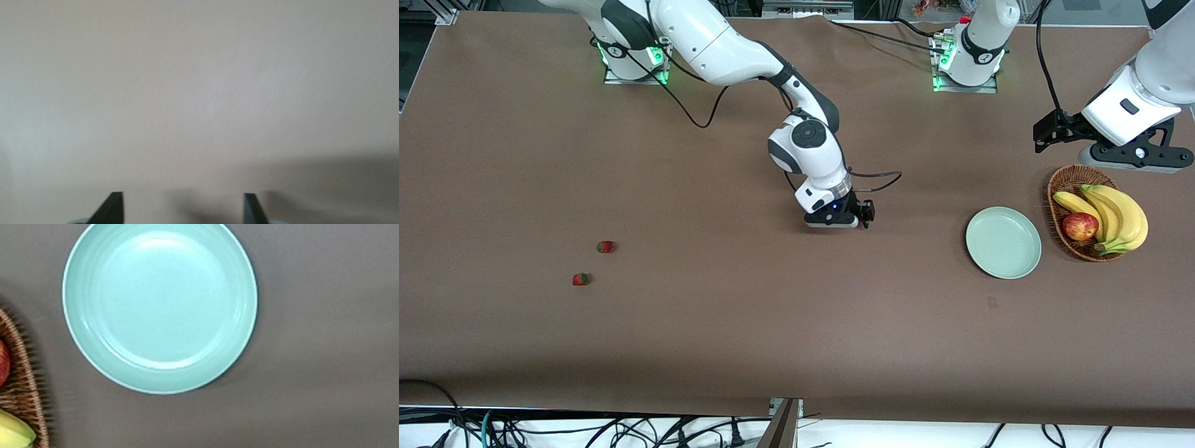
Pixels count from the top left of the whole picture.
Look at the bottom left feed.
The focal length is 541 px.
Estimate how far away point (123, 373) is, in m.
0.57
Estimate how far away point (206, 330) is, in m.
0.56
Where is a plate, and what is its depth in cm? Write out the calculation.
Position in the image: (157, 294)
Endpoints: (61, 296), (258, 296)
Apparent size = 258 - 61 = 197 px
Real size ≈ 19.9 cm
Depth = focal length × real size / apparent size = 541 × 19.9 / 197 = 54.6 cm
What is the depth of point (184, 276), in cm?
55.6
